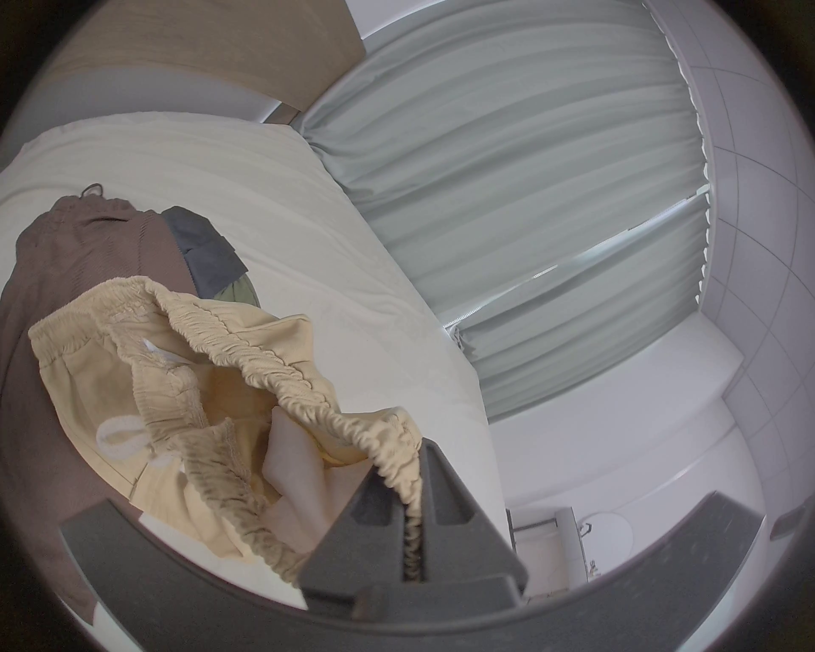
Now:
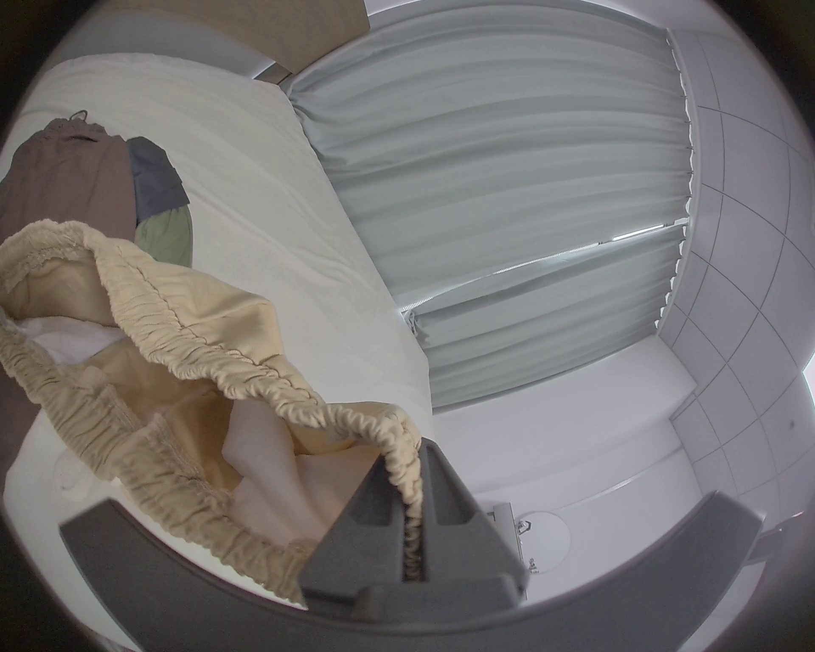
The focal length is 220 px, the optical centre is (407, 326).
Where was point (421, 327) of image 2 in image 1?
[467, 341]
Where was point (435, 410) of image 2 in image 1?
[490, 421]
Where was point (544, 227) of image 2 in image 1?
[576, 224]
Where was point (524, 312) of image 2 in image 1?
[568, 311]
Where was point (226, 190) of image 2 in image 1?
[276, 246]
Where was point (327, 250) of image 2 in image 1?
[375, 285]
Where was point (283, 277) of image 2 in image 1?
[346, 324]
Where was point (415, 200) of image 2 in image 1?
[446, 219]
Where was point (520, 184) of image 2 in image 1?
[545, 186]
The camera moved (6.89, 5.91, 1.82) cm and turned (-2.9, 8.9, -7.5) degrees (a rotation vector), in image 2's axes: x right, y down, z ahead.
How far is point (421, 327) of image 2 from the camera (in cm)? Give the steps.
Match in image 1: (467, 341)
Lens distortion: small
Without the rotation = (467, 341) rotated by (2.9, -8.9, 7.5) degrees = (430, 335)
Parallax in x = 430 − 421 = 9 px, too small to triangulate
Depth by eye ≈ 153.7 cm
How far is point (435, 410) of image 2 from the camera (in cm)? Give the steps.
Match in image 1: (490, 421)
Lens distortion: small
Without the rotation = (490, 421) rotated by (2.9, -8.9, 7.5) degrees = (440, 412)
Parallax in x = 440 − 435 = 5 px, too small to triangulate
Depth by eye ≈ 224.3 cm
